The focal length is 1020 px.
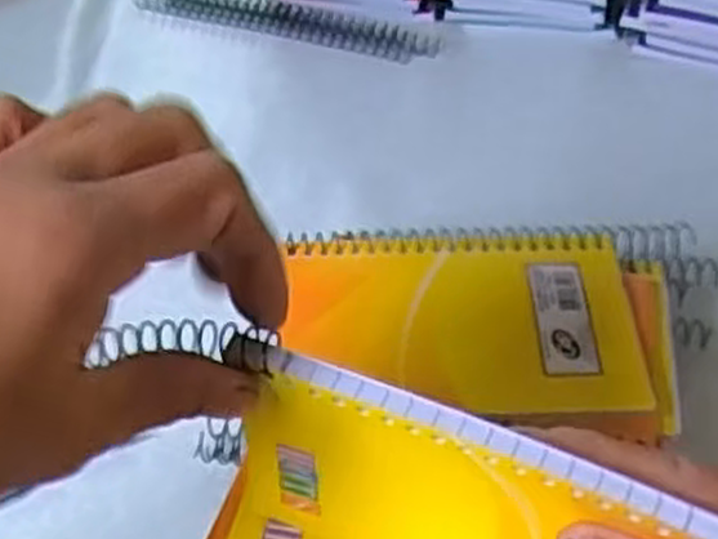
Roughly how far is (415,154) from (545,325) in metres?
0.150

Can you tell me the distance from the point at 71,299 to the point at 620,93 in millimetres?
392

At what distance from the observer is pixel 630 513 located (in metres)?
0.227

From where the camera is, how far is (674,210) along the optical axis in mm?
489

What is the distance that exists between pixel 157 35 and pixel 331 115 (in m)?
0.123

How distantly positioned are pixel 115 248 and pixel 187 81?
356mm

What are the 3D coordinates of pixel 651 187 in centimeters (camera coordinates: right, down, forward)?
(13.9, -3.9, 49.6)

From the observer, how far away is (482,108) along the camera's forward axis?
1.723ft

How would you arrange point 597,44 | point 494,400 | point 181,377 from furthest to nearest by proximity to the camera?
point 597,44
point 494,400
point 181,377

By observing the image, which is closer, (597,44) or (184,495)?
(184,495)

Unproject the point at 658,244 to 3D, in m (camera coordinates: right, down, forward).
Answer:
(0.120, -0.010, 0.422)

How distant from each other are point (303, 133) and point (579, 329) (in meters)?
0.191

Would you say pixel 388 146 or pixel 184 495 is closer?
pixel 184 495

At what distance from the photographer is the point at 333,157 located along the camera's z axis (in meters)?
0.499

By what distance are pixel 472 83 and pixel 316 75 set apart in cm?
8.3

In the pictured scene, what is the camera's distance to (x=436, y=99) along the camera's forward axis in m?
0.528

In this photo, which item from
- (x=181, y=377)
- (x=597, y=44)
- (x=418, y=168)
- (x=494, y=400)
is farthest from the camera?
(x=597, y=44)

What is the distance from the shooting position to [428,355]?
1.231 ft

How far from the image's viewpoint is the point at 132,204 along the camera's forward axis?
20.6 cm

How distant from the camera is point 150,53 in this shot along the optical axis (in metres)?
0.560

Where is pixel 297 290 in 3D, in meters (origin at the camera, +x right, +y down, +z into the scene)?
(-0.024, 0.008, 0.388)

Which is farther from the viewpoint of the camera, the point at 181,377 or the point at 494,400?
the point at 494,400

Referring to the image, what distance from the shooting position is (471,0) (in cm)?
56.0
